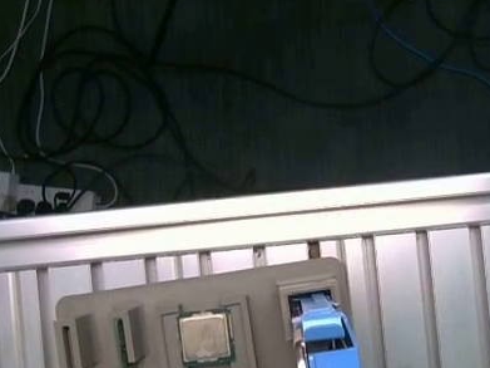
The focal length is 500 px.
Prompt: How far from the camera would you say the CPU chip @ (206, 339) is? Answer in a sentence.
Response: Its depth is about 33.9 centimetres.

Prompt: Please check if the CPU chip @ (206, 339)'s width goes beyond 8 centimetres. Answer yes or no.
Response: no

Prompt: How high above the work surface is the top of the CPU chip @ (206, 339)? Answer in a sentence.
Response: It reaches 1.9 centimetres.

